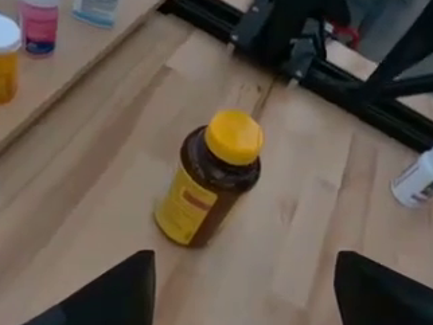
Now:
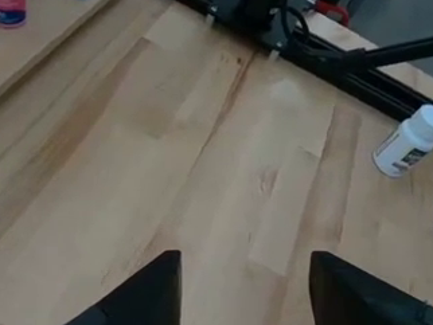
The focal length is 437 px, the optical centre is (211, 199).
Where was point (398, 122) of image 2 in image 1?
[417, 154]
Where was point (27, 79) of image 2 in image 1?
[53, 107]
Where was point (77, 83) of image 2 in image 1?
[101, 111]
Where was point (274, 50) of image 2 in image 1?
[294, 79]
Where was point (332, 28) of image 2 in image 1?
[349, 57]
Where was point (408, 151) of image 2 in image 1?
[427, 183]
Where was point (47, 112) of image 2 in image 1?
[73, 139]
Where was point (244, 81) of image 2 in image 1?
[263, 109]
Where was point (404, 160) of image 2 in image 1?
[423, 193]
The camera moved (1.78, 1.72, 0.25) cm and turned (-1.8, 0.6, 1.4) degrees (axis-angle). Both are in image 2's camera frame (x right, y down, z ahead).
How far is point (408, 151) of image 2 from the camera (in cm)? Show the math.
Same point in image 1: (427, 183)
Lens distortion: small
With the camera's turn undone = (427, 183) rotated by (1.8, -0.6, -1.4) degrees = (421, 164)
Disparity in x = 421 - 408 = 13 px
Pixels from centre = 421 - 211 = 210 px
Depth = (focal length * move right - pixels from centre * move ahead) / disparity = (437 * 1.78 - 210 * 0.25) / 13 = (777.86 - 52.5) / 13 = 725.36 / 13 = 55.8 cm
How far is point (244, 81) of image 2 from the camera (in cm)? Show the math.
Same point in image 1: (263, 109)
Lens distortion: small
With the camera's turn undone = (263, 109) rotated by (1.8, -0.6, -1.4) degrees = (256, 94)
Disparity in y = 94 - 81 = 13 px
Pixels from centre = 94 - 199 = -105 px
Depth = (focal length * move down - pixels from centre * move ahead) / disparity = (437 * 1.72 - (-105) * 0.25) / 13 = (751.64 - (-26.25)) / 13 = 777.89 / 13 = 59.8 cm
